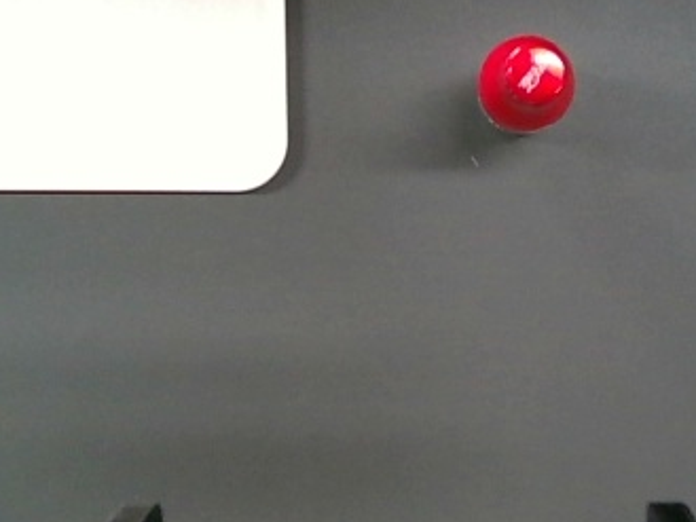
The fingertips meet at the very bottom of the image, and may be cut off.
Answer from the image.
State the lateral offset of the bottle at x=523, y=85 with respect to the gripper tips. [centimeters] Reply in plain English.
Lining my fingers up with the bottle at x=523, y=85 takes a sideways move of 4.7 centimeters right.
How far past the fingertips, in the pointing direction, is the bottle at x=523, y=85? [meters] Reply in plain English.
Ignoring sideways offset, the bottle at x=523, y=85 is ahead of the fingertips along the tool axis by 0.272 meters.
